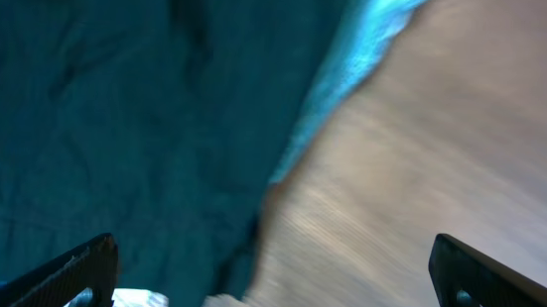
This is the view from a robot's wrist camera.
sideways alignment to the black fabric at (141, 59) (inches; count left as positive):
3.4
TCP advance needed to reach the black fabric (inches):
5.3
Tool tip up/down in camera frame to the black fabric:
up
